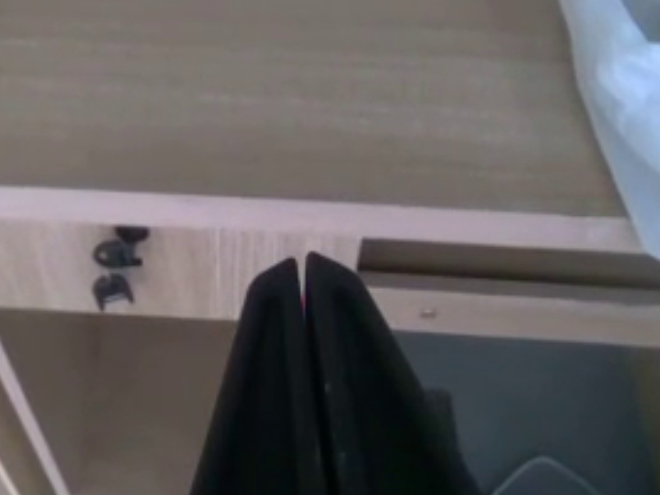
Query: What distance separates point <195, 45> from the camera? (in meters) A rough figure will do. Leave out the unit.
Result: 0.55
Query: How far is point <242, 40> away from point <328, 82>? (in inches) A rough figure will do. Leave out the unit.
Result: 3
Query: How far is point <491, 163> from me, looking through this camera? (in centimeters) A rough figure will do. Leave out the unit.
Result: 51
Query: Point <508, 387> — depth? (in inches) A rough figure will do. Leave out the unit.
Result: 48
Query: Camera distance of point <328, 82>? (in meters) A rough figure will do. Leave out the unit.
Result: 0.54
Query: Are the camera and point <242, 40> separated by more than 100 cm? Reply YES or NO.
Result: NO
